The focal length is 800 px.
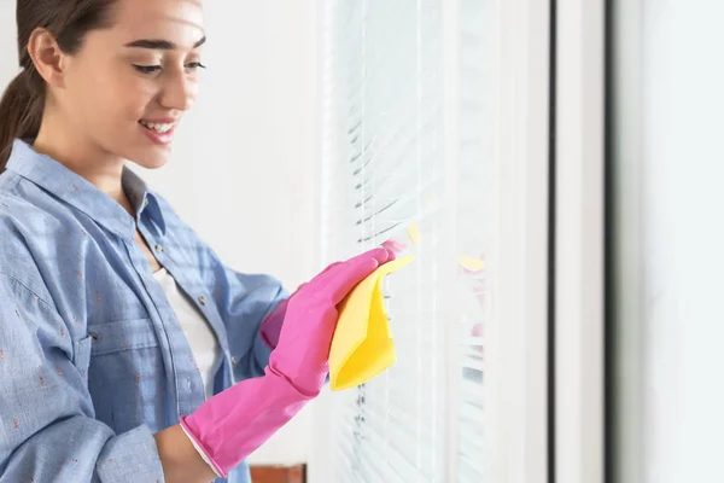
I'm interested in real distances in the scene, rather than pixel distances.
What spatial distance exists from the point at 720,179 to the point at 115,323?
73 centimetres

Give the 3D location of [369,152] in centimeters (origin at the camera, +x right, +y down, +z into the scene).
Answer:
(1, -14, 130)

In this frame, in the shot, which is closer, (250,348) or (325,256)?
(250,348)

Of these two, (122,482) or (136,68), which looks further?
(136,68)

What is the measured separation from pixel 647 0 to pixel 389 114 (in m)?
0.69

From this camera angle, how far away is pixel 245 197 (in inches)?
73.7

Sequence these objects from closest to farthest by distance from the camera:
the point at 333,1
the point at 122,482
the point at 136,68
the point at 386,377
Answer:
the point at 122,482
the point at 136,68
the point at 386,377
the point at 333,1

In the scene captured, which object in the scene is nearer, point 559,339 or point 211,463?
point 559,339

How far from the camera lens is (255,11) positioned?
187 cm

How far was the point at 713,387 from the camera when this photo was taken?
1.38 ft

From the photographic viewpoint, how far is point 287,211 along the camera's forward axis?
6.19ft

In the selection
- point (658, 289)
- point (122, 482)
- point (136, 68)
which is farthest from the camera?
point (136, 68)

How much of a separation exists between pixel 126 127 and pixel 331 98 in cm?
80

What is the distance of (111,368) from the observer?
37.6 inches

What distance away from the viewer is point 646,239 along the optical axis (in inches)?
19.1

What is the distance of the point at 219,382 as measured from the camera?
1114mm

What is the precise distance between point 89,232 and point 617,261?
27.3 inches

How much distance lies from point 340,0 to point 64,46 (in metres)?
0.77

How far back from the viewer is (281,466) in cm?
186

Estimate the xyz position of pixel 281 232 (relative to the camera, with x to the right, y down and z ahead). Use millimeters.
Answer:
(-190, -21, 1885)

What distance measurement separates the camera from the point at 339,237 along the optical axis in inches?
62.6

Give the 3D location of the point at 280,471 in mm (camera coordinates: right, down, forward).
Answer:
(-189, 534, 1850)

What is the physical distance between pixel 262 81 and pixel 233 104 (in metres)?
0.09
